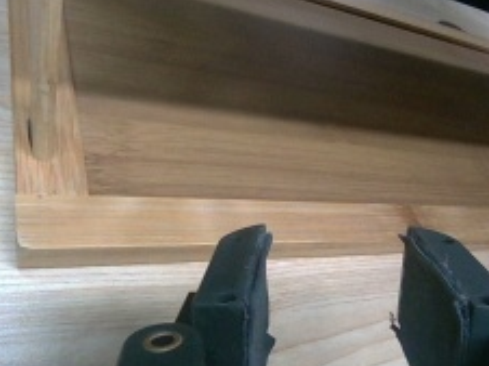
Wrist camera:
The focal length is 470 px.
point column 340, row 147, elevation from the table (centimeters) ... 0.0
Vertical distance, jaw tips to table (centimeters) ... 4.7
